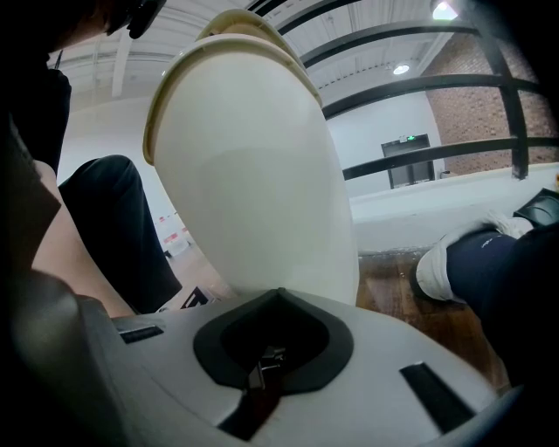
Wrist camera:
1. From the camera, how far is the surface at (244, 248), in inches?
about 3.9 in
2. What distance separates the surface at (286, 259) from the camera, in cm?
about 10.5 cm
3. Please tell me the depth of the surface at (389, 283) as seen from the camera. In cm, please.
about 23.5 cm
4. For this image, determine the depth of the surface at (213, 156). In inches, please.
about 3.2 in
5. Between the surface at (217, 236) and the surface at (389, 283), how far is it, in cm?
about 35.4 cm
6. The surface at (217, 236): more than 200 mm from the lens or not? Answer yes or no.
no
